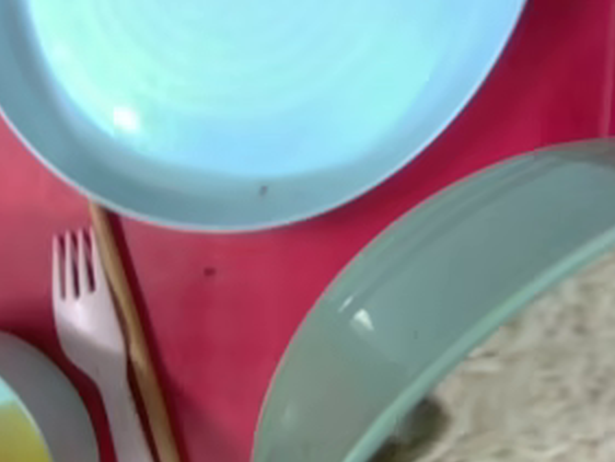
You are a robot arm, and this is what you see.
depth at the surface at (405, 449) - 12.8 centimetres
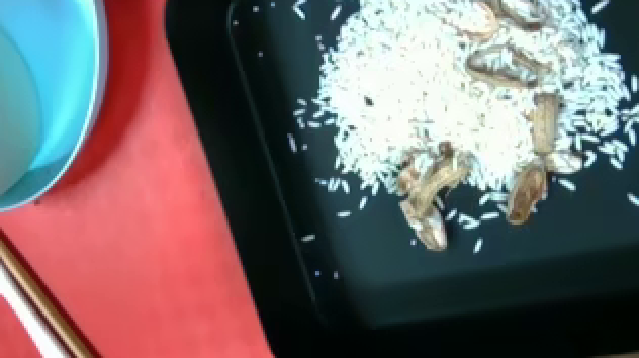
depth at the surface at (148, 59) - 31.9 centimetres
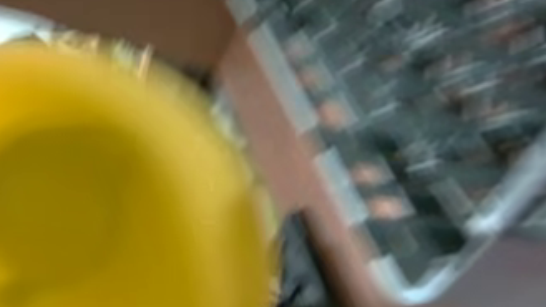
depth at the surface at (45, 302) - 13.6 centimetres
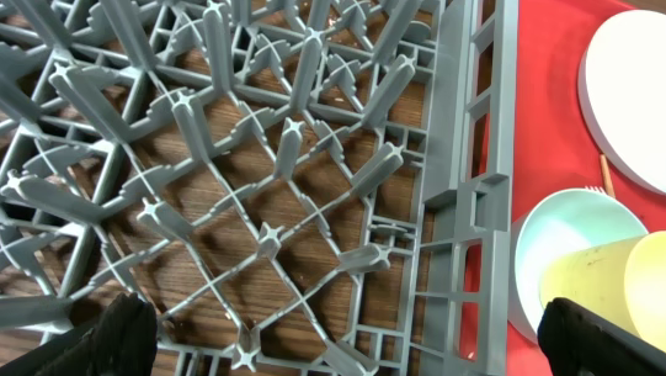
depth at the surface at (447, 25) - 30.0 centimetres
